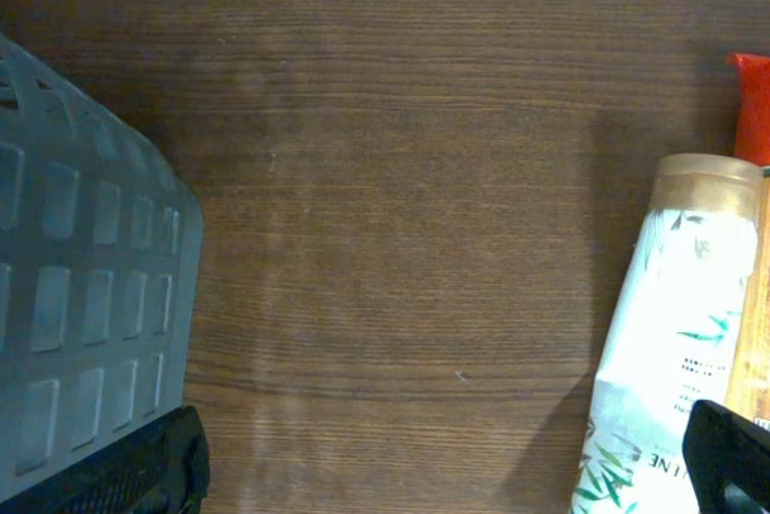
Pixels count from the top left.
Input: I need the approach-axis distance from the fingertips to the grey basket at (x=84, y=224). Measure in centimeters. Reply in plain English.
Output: Close to 8.6 cm.
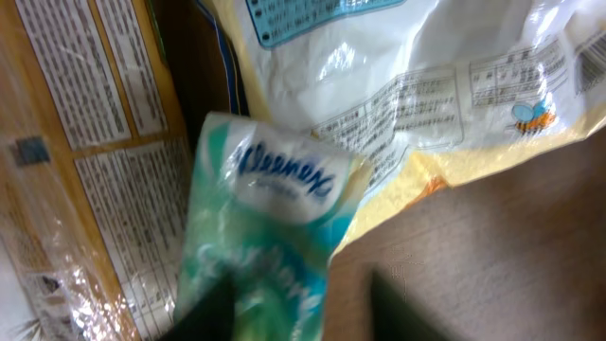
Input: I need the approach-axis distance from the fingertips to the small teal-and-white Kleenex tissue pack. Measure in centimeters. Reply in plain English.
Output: Close to 1.4 cm.
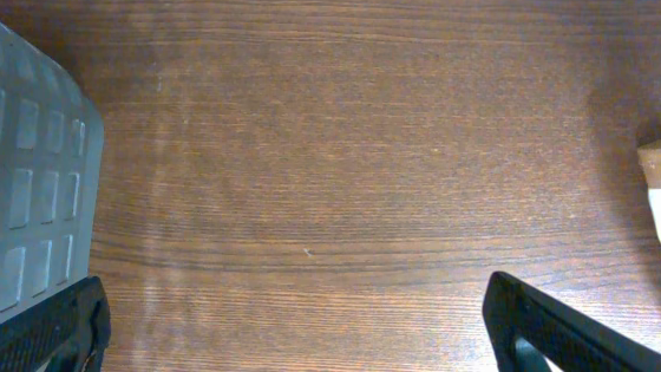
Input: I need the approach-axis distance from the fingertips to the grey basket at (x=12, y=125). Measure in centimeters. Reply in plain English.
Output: Close to 8.8 cm.
